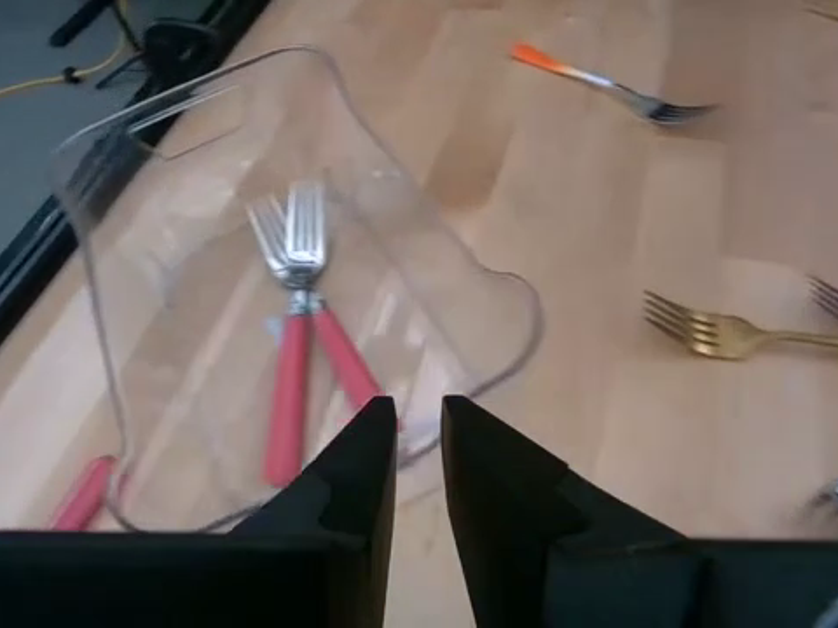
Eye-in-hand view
How far forward is the gold fork at (720, 337), measured from the fingertips along where the gripper points?
17.7 centimetres more.
My fingers vs the orange-handled fork at (666, 114): how far apart, left to right?
Best guess: 20.2 centimetres to the right.
If the gripper moves 20 centimetres in the direction it points, is it still short of the orange-handled fork at (666, 114), or not? Reply YES or NO.
YES
How far does the gold fork at (720, 337) sit to either side of the jaws?
17.6 centimetres to the right to line up with the gold fork at (720, 337).
